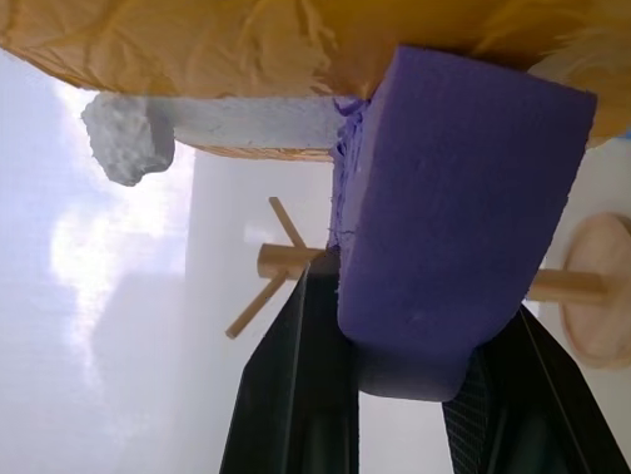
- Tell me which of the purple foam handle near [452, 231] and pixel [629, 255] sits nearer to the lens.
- the purple foam handle near [452, 231]
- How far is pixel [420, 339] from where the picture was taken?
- Close to 6.6cm.
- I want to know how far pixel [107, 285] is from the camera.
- The depth is 55.3cm.
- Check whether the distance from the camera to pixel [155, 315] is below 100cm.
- yes
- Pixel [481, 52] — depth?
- It's about 5.5cm away.
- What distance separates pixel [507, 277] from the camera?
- Pixel [507, 277] sits about 6.1cm away.
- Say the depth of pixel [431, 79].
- About 5.3cm.
